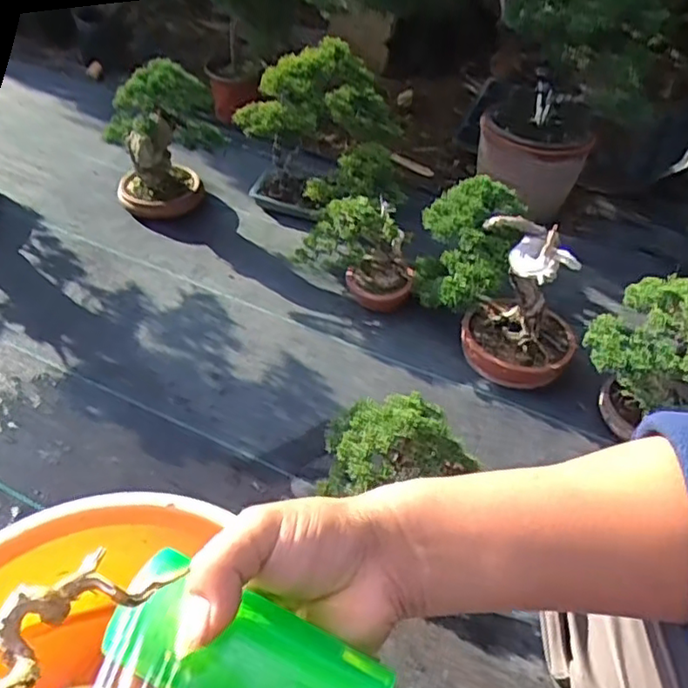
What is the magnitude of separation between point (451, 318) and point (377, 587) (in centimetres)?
74.9

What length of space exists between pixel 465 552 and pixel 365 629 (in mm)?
60

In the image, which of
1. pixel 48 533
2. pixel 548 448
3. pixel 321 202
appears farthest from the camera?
pixel 321 202

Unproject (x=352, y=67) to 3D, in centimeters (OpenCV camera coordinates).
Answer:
(1.5, -50.3, 115.2)

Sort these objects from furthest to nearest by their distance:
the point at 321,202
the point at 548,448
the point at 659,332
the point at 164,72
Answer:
the point at 321,202 → the point at 164,72 → the point at 548,448 → the point at 659,332

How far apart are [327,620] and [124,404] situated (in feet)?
2.219

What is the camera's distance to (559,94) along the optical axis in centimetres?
135.0

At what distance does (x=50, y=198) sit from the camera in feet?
4.111

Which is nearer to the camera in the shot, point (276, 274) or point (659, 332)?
point (659, 332)

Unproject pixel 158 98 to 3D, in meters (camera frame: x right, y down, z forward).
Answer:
(-0.323, -0.426, 1.100)

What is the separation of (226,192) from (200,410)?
0.568 meters

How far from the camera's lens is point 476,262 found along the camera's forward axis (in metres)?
0.901

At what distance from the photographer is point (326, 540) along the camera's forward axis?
0.976 ft

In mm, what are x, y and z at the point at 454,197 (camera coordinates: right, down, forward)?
(169, -225, 971)

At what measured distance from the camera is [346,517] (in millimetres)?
306

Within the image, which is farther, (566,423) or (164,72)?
(164,72)

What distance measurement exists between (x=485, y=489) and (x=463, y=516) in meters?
0.024

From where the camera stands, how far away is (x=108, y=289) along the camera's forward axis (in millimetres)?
1081

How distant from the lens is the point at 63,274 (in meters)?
1.094

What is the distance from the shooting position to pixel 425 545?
0.311 m

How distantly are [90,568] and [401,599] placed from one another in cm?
14.5

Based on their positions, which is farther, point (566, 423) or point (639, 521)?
point (566, 423)

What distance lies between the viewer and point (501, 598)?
1.040 feet
